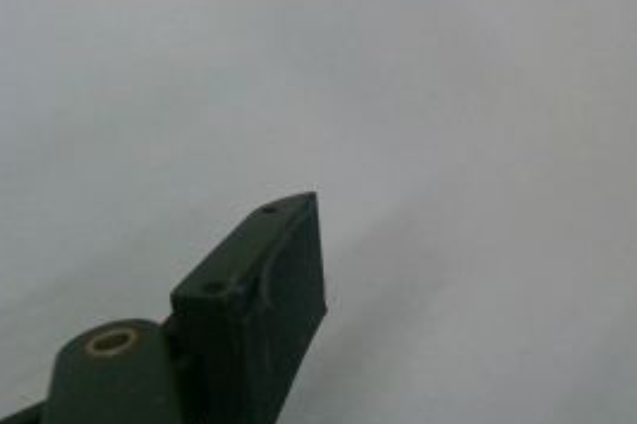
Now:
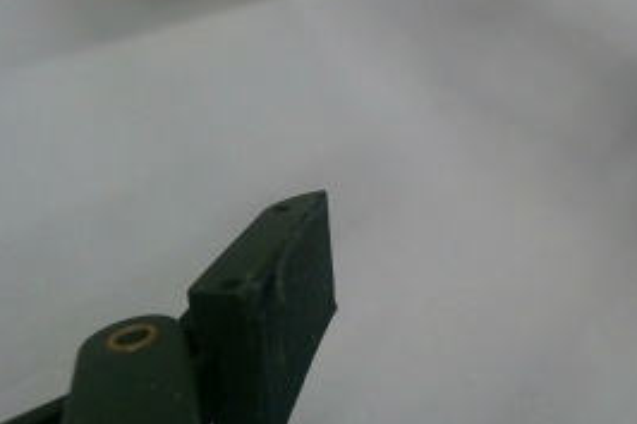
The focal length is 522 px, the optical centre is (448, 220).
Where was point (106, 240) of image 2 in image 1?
[225, 92]
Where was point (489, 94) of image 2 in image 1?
out of view
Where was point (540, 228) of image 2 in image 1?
[632, 110]
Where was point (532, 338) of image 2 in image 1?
[635, 207]
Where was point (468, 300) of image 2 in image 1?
[566, 168]
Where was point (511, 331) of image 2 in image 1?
[612, 199]
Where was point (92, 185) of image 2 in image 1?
[209, 47]
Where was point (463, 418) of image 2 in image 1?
[572, 270]
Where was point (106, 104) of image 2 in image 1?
out of view
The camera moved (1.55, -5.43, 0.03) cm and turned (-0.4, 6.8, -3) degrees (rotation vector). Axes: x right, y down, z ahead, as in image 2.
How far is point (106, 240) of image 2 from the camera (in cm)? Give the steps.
In image 1: (225, 92)
Lens distortion: small
With the camera's turn undone = (225, 92) rotated by (0.4, -6.8, 3) degrees = (155, 66)
Shift in y = 66 − 240 = -174 px
Pixels from centre = 66 − 220 = -154 px
Depth = (focal length × move down − pixels from centre × move ahead) ÷ shift = (522 × (-5.43) − (-154) × 0.03) ÷ (-174) = (-2834.46 − (-4.62)) ÷ (-174) = -2829.84 ÷ (-174) = 16.3 cm
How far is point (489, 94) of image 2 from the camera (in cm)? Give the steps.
In image 1: out of view, so can't triangulate
Depth by eye ≈ 28.5 cm
